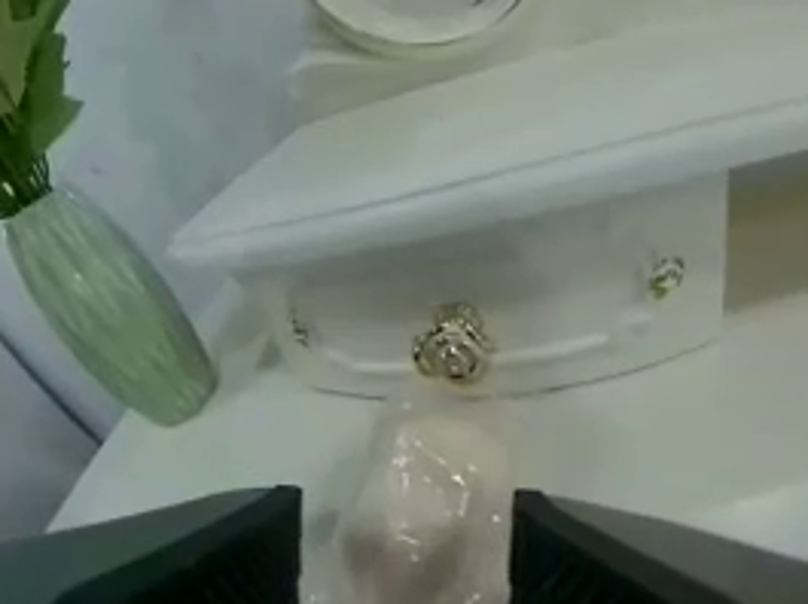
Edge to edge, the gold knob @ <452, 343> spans 23 mm.
